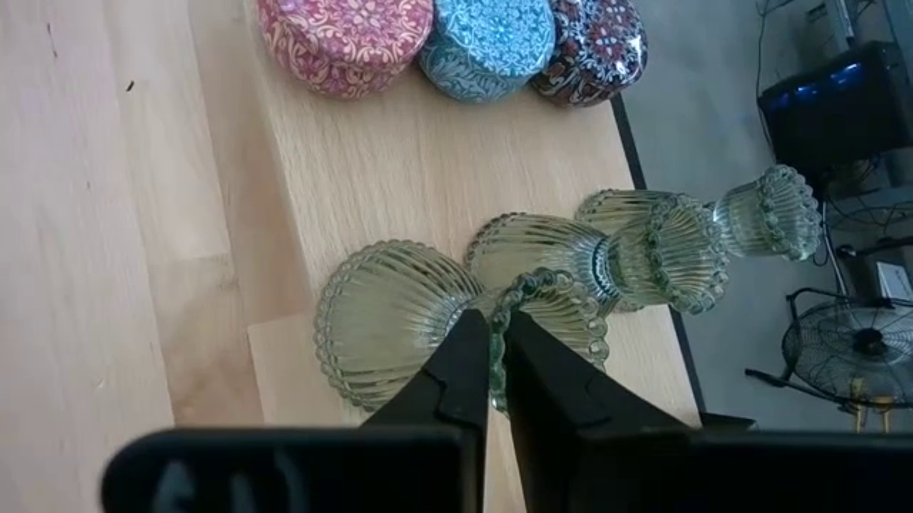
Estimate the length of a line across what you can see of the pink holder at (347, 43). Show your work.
Real size ≈ 5.4 cm
Edges: (268, 49), (418, 49)
Size in pixels = 418 - 268 = 150 px
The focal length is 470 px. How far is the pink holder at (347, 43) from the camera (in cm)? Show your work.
Distance = focal length · real size / size in pixels = 470 · 5.4 / 150 = 16.9 cm
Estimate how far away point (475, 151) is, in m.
0.222
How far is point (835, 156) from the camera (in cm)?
213.5
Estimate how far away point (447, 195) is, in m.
0.209
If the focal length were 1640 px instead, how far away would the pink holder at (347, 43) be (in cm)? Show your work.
Distance = focal length · real size / size in pixels = 1640 · 5.4 / 150 = 59.0 cm
